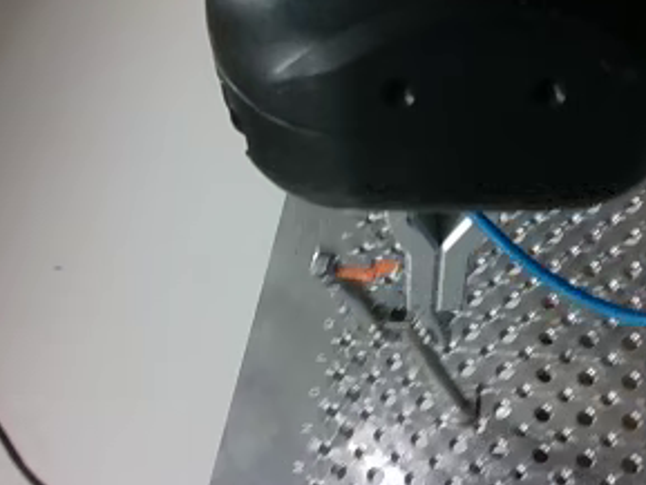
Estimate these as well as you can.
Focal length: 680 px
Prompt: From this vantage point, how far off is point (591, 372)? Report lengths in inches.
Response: 12.9 in

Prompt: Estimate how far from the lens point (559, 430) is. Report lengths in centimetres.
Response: 31.8 cm

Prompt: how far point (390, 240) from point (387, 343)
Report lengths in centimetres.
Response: 6.5 cm

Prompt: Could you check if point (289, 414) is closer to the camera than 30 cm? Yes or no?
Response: no

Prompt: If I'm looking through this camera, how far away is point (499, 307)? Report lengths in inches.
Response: 14.1 in

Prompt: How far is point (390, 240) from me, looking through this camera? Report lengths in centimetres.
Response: 40.3 cm

